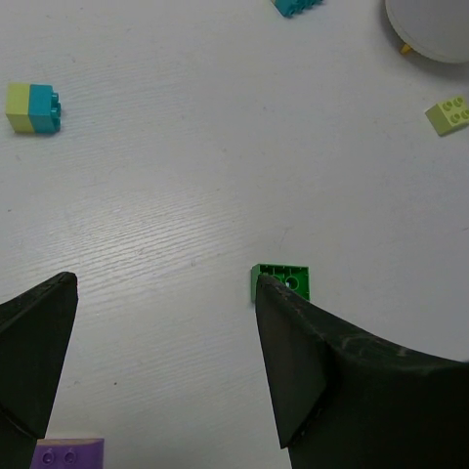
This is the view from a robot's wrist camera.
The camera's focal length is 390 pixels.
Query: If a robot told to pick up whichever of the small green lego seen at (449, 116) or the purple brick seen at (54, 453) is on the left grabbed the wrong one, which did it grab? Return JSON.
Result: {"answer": "the small green lego"}
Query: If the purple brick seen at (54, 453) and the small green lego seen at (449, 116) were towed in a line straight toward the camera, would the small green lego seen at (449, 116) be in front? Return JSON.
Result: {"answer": "no"}
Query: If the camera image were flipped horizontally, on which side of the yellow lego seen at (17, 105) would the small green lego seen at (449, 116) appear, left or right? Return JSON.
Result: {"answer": "left"}
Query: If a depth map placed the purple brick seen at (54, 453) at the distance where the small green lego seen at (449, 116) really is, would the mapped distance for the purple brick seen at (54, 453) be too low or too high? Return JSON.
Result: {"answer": "too high"}
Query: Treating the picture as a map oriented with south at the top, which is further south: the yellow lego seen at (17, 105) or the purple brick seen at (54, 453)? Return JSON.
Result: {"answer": "the yellow lego"}
